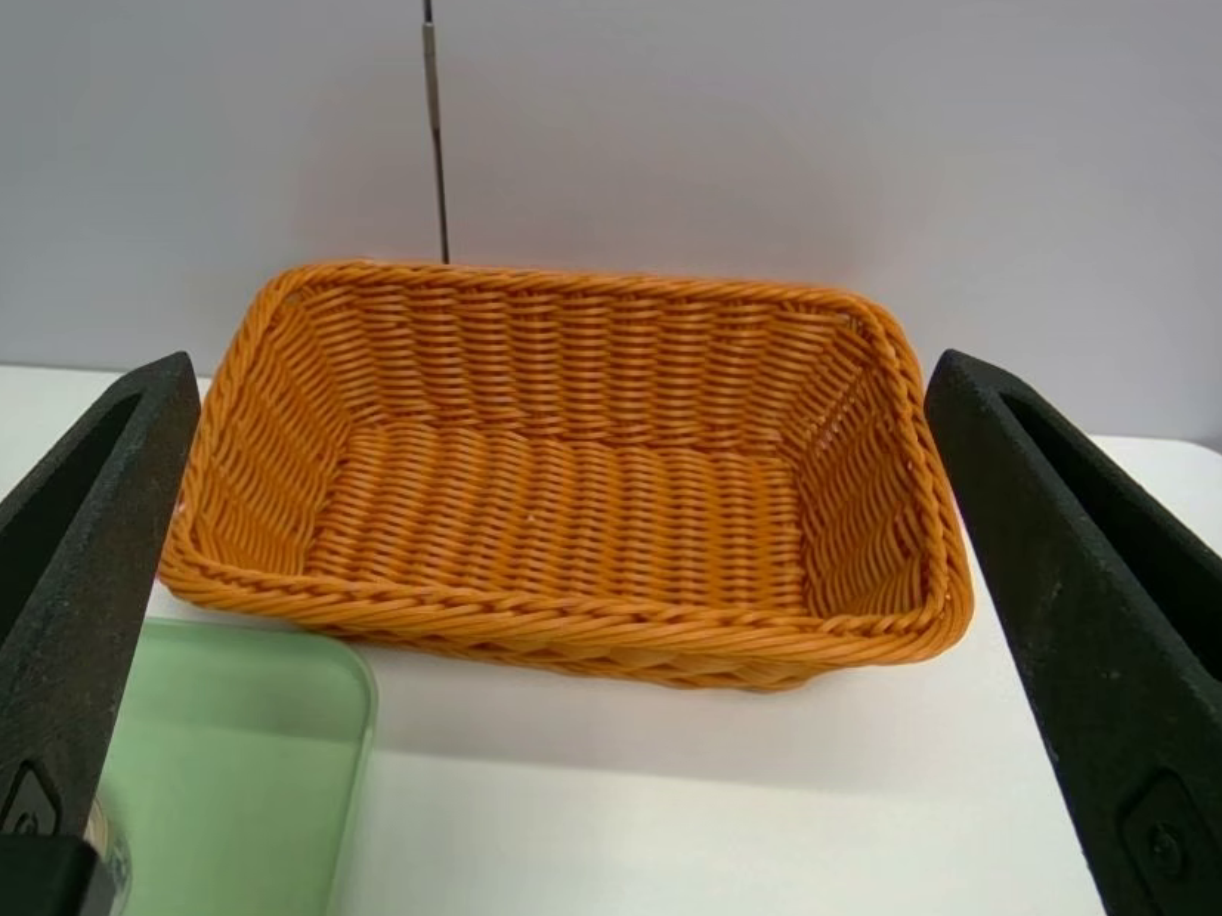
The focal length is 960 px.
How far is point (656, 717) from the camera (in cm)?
39.8
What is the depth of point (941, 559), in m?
0.338
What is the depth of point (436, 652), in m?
0.419
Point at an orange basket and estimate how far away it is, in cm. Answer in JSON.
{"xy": [557, 472], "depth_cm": 48.0}
